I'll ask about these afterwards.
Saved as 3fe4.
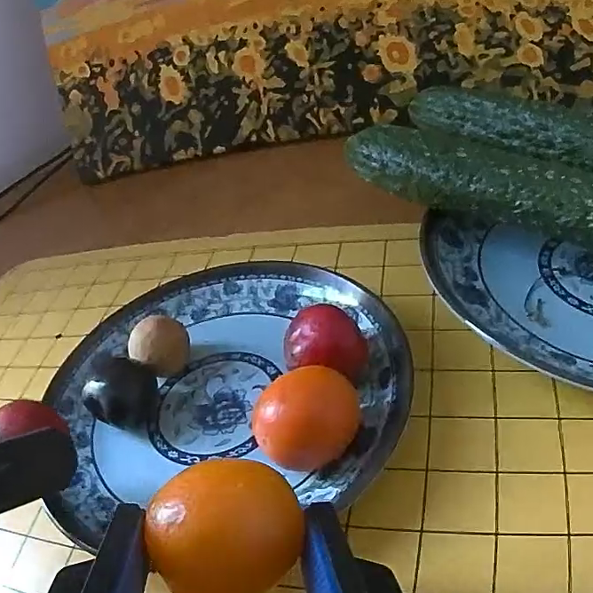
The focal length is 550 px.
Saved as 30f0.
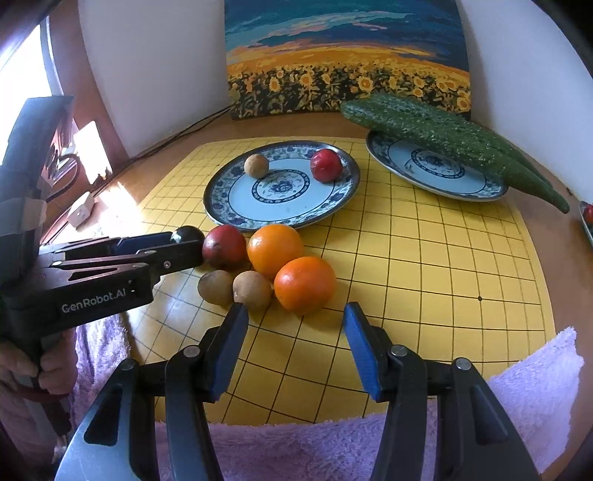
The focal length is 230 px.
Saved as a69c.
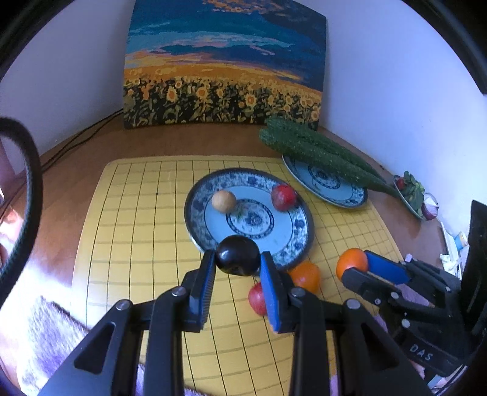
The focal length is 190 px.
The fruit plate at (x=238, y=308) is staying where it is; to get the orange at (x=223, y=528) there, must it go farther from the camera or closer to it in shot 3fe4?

Farther.

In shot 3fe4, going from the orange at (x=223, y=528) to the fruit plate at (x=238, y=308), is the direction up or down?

Up.

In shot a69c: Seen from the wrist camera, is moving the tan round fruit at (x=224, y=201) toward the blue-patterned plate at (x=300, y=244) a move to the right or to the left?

Right.

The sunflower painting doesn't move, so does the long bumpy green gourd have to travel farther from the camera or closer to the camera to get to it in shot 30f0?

Farther.

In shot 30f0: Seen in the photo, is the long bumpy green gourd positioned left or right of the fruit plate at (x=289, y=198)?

Right.

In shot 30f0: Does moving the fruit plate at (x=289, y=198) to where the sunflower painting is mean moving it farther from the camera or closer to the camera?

Farther.

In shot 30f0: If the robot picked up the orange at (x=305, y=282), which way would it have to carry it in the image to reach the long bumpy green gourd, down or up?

Up.

